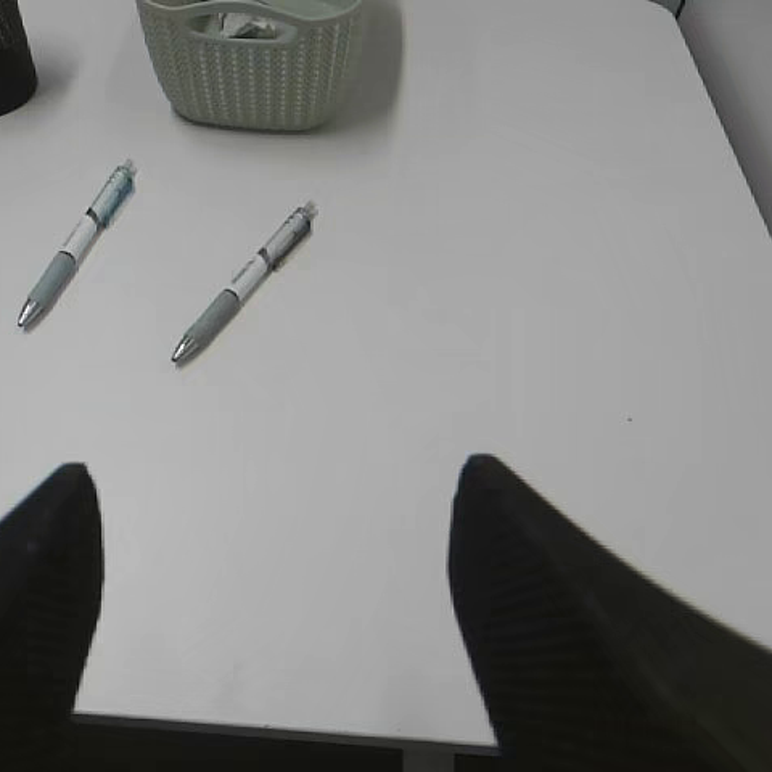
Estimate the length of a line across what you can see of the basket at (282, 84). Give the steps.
Real size ~ 13.4 cm
Edges: (153, 65), (357, 65)
Apparent size = 357 - 153 = 204 px
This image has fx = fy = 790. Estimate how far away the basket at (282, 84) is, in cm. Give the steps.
Depth = focal length * real size / apparent size = 790 * 13.4 / 204 = 51.9 cm
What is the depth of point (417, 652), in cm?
33.5
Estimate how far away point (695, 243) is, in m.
0.487
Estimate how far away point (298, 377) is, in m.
0.421
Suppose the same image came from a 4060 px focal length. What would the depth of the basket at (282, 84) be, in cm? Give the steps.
Depth = focal length * real size / apparent size = 4060 * 13.4 / 204 = 266.7 cm
